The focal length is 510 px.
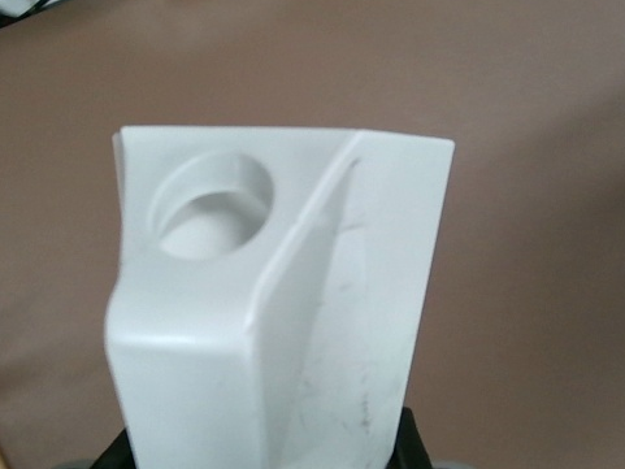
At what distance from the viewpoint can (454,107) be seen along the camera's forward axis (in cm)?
60.7

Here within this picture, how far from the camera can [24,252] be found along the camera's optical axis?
529 mm

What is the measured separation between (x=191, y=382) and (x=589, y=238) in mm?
641

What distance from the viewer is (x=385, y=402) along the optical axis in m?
0.125

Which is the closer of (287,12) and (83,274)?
(83,274)

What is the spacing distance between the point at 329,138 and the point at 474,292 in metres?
0.534

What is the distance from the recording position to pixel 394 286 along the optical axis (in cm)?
11.5

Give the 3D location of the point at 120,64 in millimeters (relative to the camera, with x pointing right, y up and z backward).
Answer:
(-213, 189, -562)

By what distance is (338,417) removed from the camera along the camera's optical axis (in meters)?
0.116

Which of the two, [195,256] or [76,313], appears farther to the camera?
[76,313]

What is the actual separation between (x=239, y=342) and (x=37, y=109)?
571 mm

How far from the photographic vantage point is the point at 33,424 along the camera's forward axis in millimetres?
513

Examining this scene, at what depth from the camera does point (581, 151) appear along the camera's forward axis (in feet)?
2.042

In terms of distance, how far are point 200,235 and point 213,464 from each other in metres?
0.042

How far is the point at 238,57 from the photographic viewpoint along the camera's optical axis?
58.0cm

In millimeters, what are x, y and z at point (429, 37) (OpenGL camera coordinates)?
(140, 236, -612)

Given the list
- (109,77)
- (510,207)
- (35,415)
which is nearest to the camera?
(35,415)

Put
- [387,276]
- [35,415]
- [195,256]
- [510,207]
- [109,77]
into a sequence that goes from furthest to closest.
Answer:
[510,207]
[109,77]
[35,415]
[387,276]
[195,256]

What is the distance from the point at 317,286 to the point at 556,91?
2.079ft

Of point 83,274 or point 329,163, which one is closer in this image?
point 329,163

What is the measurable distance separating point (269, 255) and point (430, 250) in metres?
0.052

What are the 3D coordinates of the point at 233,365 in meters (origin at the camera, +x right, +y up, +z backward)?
(-0.012, -0.020, -0.077)

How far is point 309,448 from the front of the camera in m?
0.114
